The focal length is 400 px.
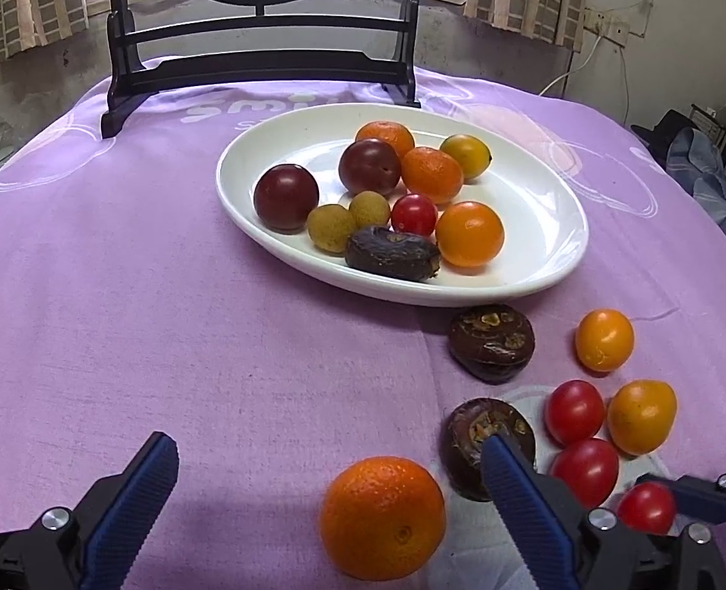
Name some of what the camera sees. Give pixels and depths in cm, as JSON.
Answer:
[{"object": "tangerine", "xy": [382, 517], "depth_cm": 10.4}, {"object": "red cherry tomato", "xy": [646, 506], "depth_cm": 11.6}, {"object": "purple cloth", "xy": [109, 292], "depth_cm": 18.9}, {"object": "white oval plate", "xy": [545, 228], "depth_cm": 26.5}]

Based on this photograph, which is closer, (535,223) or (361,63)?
(535,223)

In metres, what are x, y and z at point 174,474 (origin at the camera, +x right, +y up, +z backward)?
(-0.055, -0.052, -0.098)

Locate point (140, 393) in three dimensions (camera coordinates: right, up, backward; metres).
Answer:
(-0.099, -0.043, -0.152)

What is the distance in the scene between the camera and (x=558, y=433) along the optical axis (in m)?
0.15

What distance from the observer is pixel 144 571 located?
101 mm

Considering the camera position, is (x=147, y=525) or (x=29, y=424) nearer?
(x=147, y=525)

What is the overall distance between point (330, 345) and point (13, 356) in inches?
6.92

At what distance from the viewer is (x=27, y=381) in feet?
0.46

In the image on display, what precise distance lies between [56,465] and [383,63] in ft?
1.59

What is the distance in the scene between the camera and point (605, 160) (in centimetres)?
41.1

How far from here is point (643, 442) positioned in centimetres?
14.4

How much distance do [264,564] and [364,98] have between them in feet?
1.52

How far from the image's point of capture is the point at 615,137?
19.29 inches

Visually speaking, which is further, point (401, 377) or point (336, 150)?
point (336, 150)

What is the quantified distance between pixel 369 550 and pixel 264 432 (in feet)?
0.23

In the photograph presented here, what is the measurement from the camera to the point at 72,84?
80.5 centimetres

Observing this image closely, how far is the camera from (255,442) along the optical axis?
0.15 m
